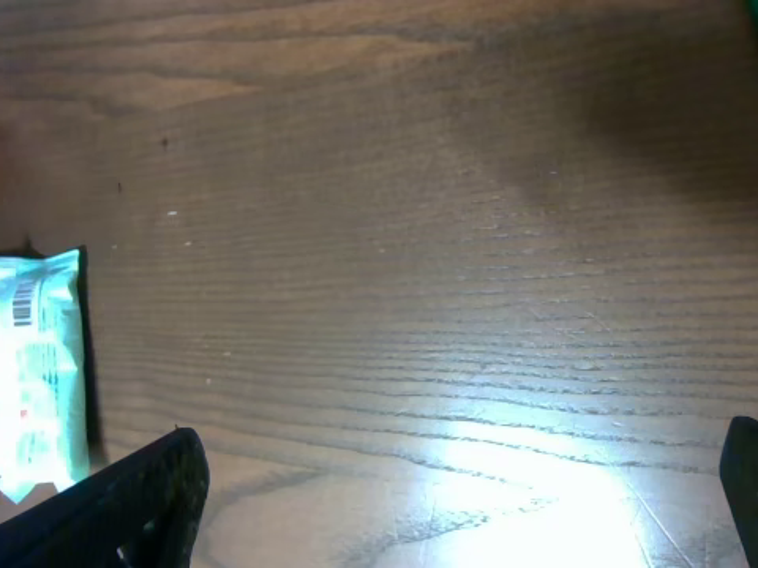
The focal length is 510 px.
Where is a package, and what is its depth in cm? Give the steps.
Pixel: (21, 387)
Endpoints: (10, 259), (22, 497)
Span in pixels = √((22 − 10)² + (497 − 259)²) = 238 px
Actual span ≈ 13.4 cm
Depth = focal length × actual span / span in pixels = 510 × 13.4 / 238 = 28.7 cm
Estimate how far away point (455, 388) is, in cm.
21.5
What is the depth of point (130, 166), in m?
0.26
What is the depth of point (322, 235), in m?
0.23
